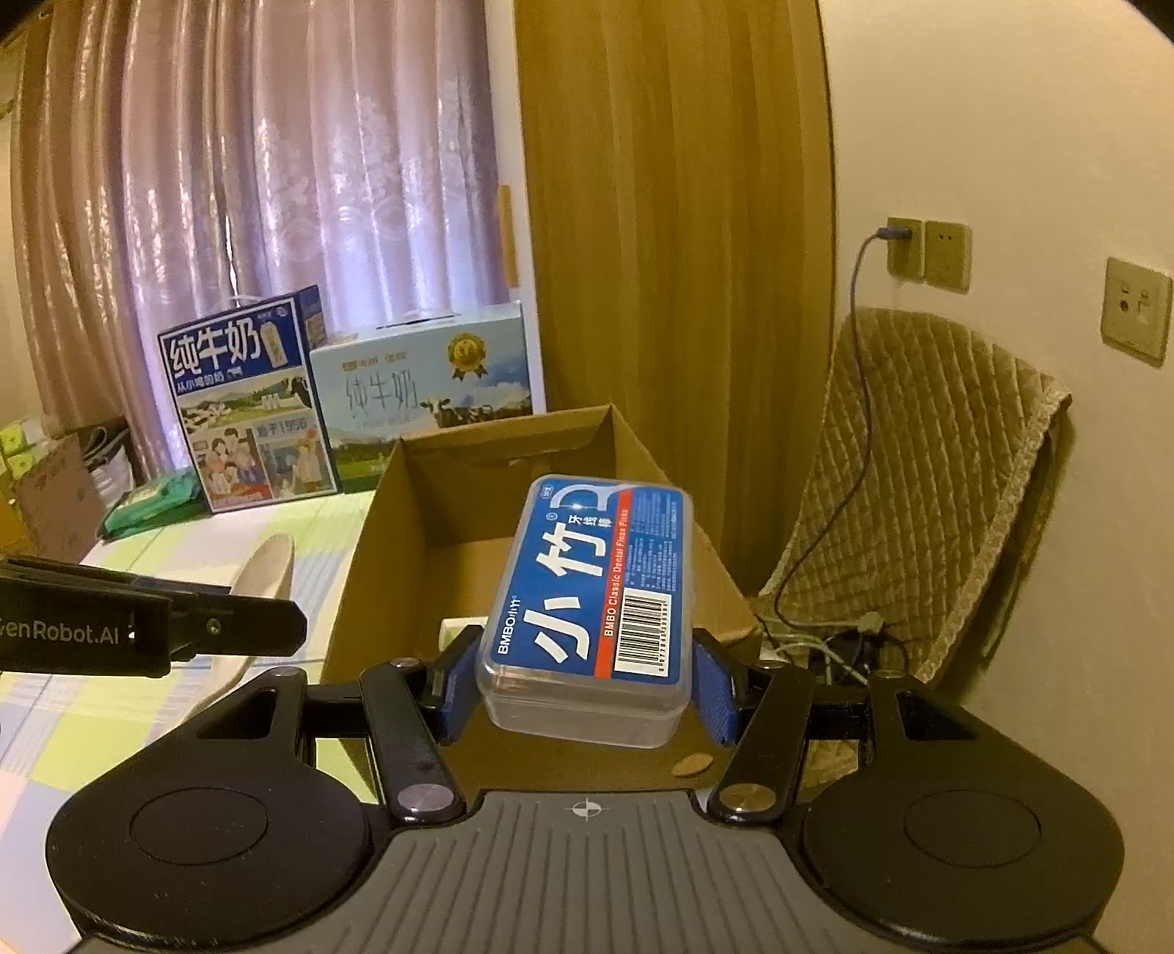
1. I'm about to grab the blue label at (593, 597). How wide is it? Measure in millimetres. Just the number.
42
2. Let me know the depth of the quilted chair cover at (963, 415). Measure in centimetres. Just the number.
52.5
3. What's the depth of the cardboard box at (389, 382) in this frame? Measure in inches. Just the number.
25.1
